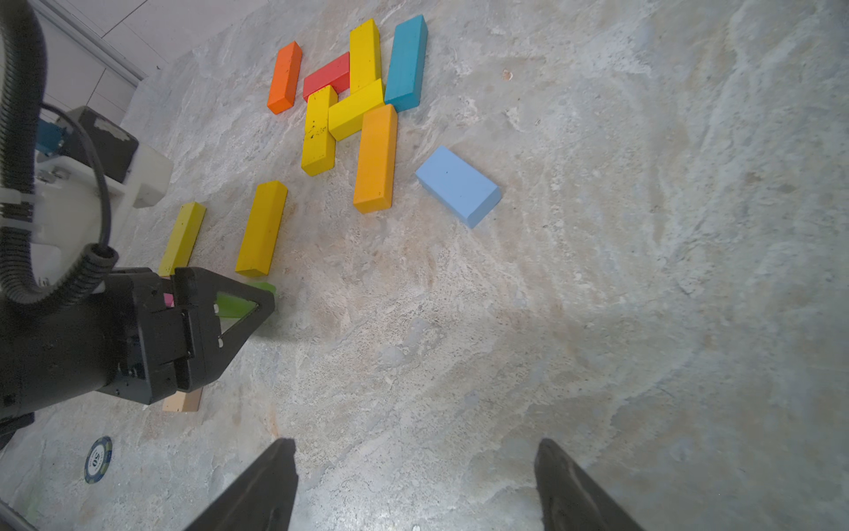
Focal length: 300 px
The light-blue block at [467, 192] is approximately 30 mm in width.
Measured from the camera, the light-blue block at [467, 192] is 201 mm away.
